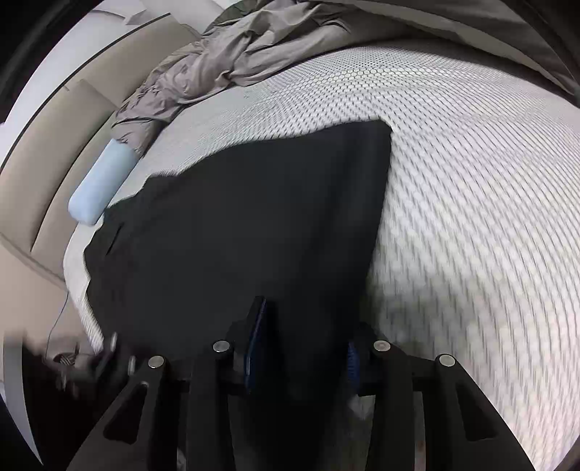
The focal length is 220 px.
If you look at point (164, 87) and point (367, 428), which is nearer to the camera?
point (367, 428)

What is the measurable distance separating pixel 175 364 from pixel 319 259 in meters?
0.098

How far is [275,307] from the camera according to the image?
124mm

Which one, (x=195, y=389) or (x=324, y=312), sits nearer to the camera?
(x=195, y=389)

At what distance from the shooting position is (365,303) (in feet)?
0.413

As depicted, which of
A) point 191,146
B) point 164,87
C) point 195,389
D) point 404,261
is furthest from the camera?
point 164,87

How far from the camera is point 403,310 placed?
0.373 feet

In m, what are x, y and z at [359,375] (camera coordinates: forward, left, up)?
(0.066, -0.022, -0.045)

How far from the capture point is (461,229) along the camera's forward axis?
0.386 ft

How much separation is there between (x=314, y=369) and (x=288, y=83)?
19.03 inches

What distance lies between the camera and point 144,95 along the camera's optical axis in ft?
1.975

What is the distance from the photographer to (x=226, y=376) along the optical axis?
0.211ft

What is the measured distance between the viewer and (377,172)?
157 millimetres

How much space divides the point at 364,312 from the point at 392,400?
0.076m

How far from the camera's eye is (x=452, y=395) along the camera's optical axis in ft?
0.148

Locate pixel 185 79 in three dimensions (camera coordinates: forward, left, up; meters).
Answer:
(0.548, 0.391, 0.598)

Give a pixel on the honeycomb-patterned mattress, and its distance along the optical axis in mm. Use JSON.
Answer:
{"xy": [471, 181], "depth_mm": 127}

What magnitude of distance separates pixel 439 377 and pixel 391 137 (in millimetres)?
197
